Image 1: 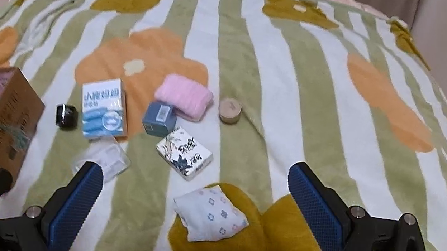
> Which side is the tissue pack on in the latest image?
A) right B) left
B
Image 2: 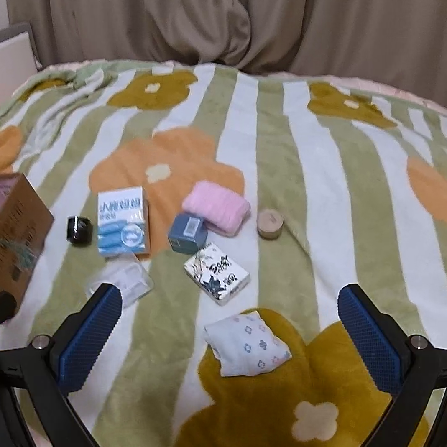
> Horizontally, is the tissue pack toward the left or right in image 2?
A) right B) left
B
